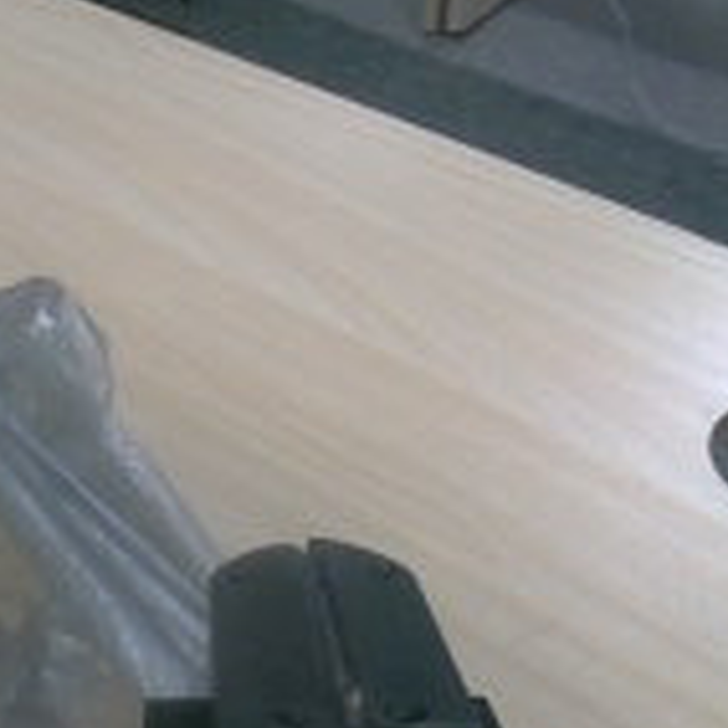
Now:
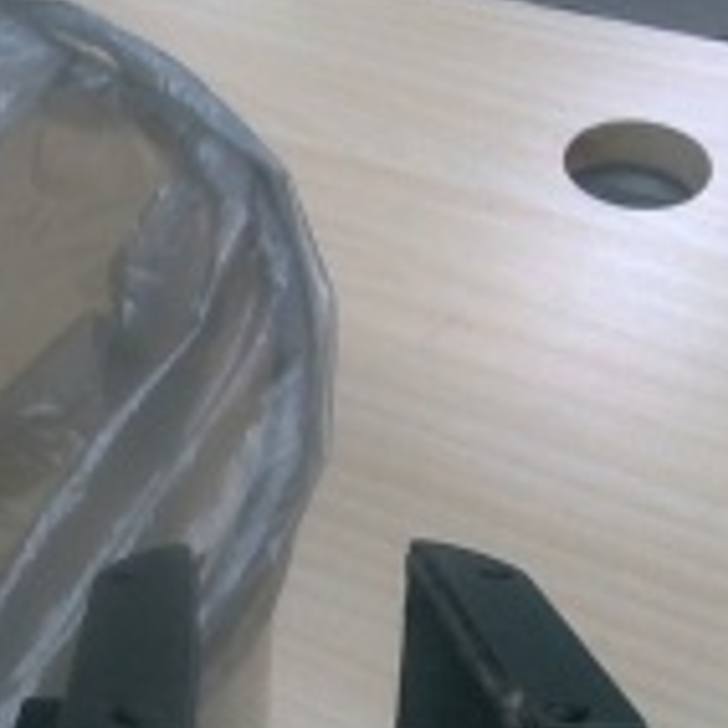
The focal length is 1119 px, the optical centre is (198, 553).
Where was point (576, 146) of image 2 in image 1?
[727, 422]
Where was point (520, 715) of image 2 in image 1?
on the gripper
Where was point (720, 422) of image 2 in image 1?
out of view
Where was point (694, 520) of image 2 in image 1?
out of view
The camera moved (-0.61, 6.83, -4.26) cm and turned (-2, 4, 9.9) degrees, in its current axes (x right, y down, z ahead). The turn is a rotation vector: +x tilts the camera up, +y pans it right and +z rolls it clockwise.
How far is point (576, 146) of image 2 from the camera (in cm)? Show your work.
In image 1: (727, 422)
Lens distortion: small
Without the rotation = (727, 422) rotated by (2, -4, -9.9) degrees = (605, 306)
Parallax in y = 306 - 146 = 160 px
Pixels from centre = 306 - 553 = -247 px
Depth = (focal length * move down - pixels from centre * move ahead) / parallax = (1119 * 6.83 - (-247) * (-4.26)) / 160 = (7642.77 - 1052.22) / 160 = 6590.55 / 160 = 41.2 cm
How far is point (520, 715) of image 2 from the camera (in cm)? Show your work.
In image 1: it moves with the camera, so can't triangulate
Depth by eye: about 7.5 cm
